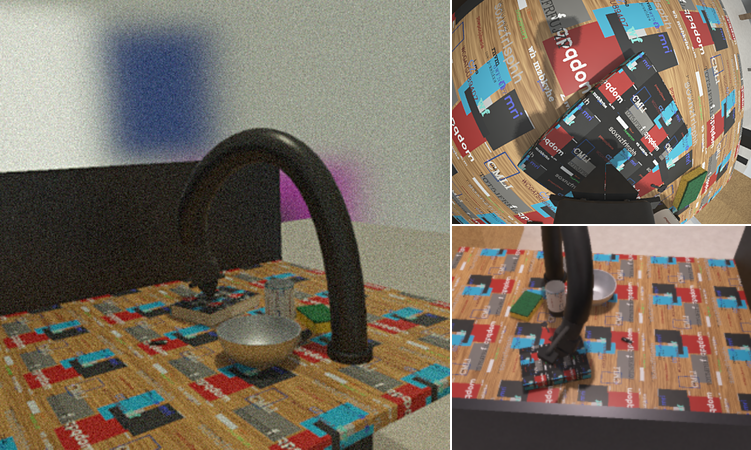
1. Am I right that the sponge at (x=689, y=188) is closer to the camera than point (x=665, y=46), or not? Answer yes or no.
No
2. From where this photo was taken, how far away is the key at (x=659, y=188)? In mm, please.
226 mm
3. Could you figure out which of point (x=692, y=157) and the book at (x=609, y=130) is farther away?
Point (x=692, y=157)
